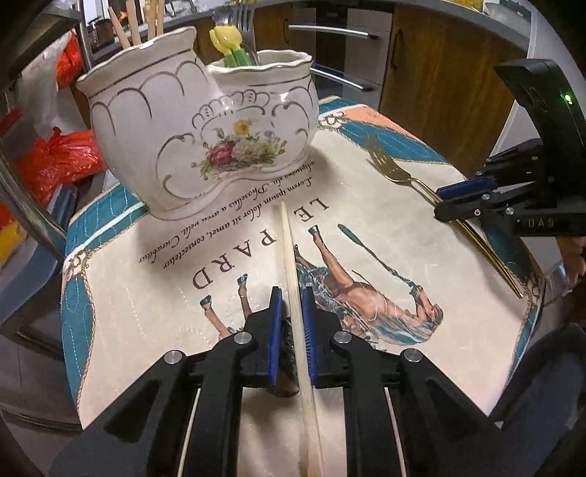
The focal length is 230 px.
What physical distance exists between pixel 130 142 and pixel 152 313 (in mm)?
104

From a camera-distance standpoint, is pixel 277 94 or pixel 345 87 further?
pixel 345 87

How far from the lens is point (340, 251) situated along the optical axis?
145mm

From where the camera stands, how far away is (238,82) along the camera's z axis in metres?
0.114

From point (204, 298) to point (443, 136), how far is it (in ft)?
2.315

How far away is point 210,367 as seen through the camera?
62 millimetres

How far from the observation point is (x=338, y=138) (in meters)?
0.225

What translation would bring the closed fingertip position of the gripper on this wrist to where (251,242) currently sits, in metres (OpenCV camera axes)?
(-0.026, -0.034, 0.020)

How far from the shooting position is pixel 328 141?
0.221 meters

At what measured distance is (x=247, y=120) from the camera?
0.131m

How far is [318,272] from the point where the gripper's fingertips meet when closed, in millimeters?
24

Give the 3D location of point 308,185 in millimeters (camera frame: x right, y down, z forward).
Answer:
(15, -45, 181)

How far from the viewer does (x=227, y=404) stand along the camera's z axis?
0.048 metres

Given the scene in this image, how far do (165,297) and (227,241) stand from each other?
57 mm

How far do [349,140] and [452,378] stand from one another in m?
0.235

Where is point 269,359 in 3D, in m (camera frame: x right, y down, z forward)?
(-0.007, 0.042, 0.071)

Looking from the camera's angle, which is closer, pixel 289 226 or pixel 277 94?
pixel 277 94

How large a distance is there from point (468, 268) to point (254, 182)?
0.620 feet

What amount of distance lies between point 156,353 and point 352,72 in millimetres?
937

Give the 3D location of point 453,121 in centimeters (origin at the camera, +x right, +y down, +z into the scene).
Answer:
(45.1, -32.9, 43.6)

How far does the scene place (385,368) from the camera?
0.065 meters

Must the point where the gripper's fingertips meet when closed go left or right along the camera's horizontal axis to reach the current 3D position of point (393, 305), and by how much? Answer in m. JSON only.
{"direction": "right", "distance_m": 0.063}

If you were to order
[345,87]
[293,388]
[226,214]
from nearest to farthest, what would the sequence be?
[293,388] < [226,214] < [345,87]

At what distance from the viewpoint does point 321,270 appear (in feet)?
0.452

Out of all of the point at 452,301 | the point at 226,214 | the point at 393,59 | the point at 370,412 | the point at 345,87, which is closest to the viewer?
the point at 370,412

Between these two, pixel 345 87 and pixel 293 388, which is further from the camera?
pixel 345 87

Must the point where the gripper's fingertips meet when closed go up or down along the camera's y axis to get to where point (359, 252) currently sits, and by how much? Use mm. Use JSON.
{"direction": "up", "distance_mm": 27}
